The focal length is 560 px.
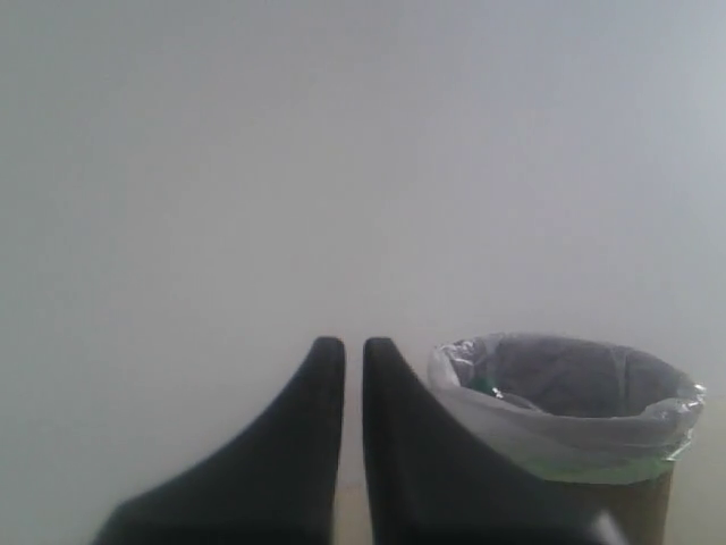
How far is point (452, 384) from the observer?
21.33 inches

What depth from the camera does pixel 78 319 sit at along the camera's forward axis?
612mm

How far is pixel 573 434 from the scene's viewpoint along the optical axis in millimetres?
456

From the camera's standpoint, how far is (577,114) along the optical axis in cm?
80.8

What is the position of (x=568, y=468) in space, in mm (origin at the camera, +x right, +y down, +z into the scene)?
(172, 182, 464)

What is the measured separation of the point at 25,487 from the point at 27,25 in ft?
1.58

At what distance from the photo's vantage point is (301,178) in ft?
2.20

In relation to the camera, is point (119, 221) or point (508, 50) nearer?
point (119, 221)

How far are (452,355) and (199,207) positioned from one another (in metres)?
0.33

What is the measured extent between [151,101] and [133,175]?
0.08 meters

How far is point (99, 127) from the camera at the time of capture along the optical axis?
564 millimetres

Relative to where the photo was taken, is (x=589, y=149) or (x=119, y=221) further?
(x=589, y=149)

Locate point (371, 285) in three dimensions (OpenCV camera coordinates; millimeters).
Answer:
(15, 52, 759)

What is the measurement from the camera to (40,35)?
1.726 feet

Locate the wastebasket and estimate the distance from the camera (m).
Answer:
[573, 426], 0.456 m

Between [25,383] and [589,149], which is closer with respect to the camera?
[25,383]

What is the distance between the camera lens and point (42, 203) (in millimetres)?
559

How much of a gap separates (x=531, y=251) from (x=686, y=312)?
37.6 cm
